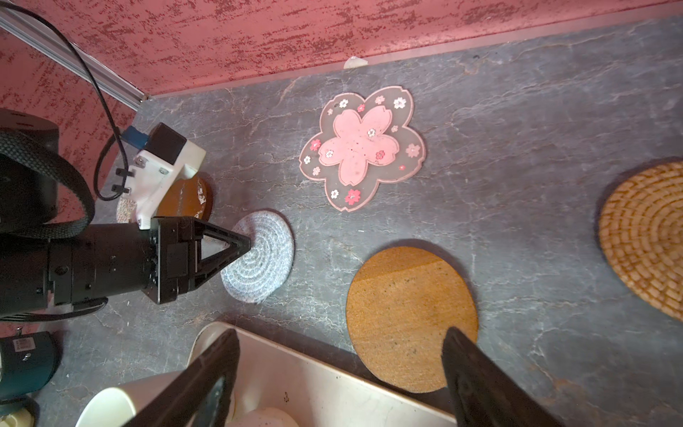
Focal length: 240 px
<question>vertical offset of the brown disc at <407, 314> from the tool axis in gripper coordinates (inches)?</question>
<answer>3.2 in down.</answer>
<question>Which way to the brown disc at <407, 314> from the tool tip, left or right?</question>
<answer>Right.</answer>
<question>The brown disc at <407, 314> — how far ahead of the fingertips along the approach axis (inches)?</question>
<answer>3.4 in.</answer>
